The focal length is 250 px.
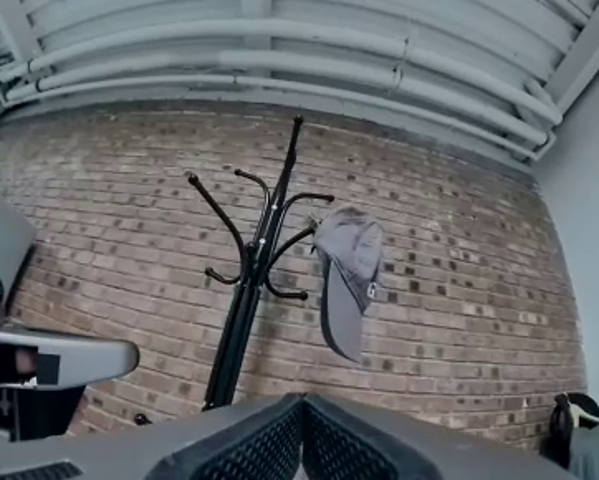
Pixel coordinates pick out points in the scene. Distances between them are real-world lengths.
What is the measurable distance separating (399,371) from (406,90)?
1283mm

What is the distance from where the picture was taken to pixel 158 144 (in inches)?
45.52

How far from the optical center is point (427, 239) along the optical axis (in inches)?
38.65

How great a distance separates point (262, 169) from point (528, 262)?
136.9 centimetres

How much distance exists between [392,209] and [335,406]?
41.38 inches

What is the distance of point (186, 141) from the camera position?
3.853 feet

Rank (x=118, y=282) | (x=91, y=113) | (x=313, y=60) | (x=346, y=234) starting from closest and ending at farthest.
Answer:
(x=346, y=234) < (x=118, y=282) < (x=313, y=60) < (x=91, y=113)

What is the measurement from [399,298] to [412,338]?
5.82 inches

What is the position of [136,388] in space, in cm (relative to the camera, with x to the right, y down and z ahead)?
(-51.7, 45.1, 62.1)

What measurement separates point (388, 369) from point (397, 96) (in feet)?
4.42

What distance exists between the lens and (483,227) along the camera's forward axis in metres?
1.05

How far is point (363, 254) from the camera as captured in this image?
1.215ft

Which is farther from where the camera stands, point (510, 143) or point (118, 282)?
point (510, 143)

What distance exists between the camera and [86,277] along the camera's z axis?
0.79 meters

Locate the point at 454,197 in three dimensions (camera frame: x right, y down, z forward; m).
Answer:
(0.766, -0.223, 1.125)

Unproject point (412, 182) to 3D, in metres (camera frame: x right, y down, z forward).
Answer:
(0.545, -0.284, 1.143)

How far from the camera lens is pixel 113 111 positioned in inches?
52.23

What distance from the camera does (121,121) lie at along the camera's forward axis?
1.27 metres

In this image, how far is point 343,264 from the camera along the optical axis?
344 mm

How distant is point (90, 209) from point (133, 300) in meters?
0.53

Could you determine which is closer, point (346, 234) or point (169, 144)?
point (346, 234)

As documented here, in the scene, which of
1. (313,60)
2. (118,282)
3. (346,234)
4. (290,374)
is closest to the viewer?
(346,234)

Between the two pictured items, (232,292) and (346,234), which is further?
(232,292)
